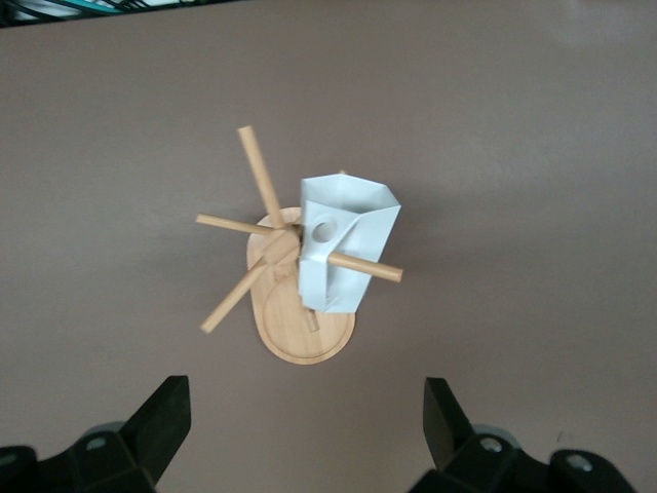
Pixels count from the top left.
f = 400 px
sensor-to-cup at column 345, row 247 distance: 0.298 metres
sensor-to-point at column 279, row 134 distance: 0.533 metres
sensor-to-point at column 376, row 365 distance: 0.574 metres
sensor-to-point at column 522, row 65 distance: 0.550 metres
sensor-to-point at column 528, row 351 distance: 0.590 metres
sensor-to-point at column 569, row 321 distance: 0.591 metres
